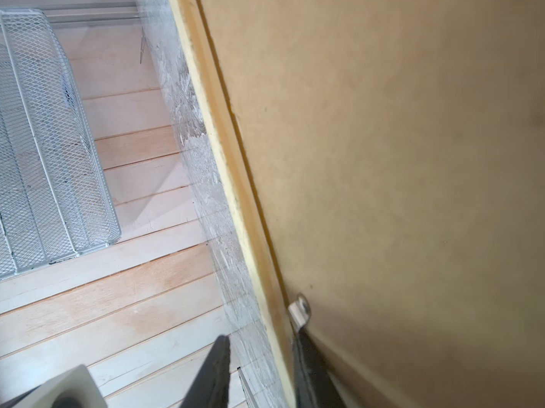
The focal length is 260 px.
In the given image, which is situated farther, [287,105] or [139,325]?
[139,325]

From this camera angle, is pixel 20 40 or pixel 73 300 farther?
pixel 73 300

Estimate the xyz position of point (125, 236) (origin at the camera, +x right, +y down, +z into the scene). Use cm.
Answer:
(-28.9, 6.1, 49.2)

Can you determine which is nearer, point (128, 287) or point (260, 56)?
point (260, 56)

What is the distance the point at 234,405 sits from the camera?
0.567 m

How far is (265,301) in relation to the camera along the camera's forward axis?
101mm

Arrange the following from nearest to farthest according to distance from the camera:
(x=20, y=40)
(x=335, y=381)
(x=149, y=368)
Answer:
(x=335, y=381) → (x=20, y=40) → (x=149, y=368)

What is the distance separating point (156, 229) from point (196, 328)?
216 millimetres

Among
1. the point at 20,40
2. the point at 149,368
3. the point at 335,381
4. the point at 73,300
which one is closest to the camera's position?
the point at 335,381

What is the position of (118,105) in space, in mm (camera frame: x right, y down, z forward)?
(-301, -181, 488)

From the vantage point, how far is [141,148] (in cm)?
50.3

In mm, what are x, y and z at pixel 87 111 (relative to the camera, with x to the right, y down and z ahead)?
(-349, -163, 469)

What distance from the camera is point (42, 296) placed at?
444 millimetres

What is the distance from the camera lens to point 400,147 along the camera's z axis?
39 millimetres

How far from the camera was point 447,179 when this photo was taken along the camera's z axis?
0.116ft

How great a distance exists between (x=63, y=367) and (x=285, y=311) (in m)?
0.579

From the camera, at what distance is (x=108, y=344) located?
48.2 centimetres

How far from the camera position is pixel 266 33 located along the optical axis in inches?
2.36

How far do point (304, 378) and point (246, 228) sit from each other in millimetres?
50

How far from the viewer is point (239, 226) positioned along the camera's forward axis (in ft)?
0.339

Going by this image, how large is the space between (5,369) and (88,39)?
574 mm

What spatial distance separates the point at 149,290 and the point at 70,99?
0.345 metres

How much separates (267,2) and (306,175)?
1.46 inches
